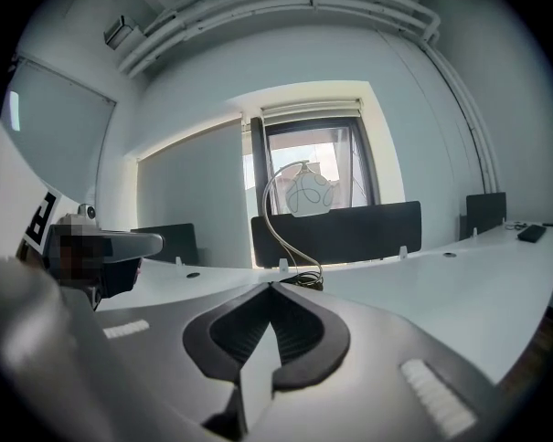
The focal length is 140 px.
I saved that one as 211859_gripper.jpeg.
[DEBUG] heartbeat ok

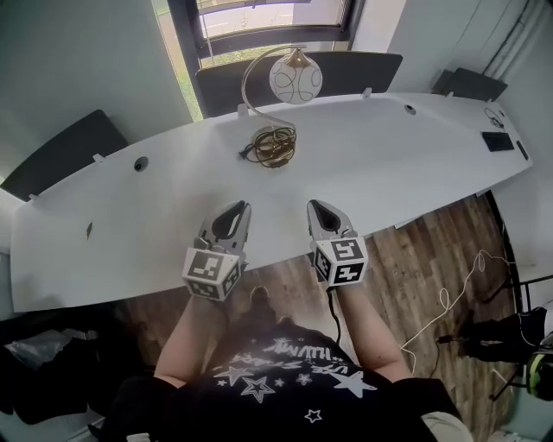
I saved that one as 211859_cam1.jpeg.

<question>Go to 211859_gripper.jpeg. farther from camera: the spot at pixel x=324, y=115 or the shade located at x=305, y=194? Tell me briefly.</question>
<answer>The spot at pixel x=324, y=115, I'd say.</answer>
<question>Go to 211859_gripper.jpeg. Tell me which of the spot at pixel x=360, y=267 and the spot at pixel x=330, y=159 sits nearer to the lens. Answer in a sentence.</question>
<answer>The nearer one is the spot at pixel x=360, y=267.</answer>
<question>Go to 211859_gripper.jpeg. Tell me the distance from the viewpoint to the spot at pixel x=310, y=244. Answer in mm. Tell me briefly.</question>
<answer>557 mm, roughly.</answer>
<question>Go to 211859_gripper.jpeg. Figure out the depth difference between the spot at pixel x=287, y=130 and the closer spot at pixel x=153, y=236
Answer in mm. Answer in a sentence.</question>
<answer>It's 765 mm farther away.</answer>
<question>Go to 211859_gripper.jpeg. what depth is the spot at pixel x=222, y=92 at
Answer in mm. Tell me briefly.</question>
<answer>About 648 mm.</answer>
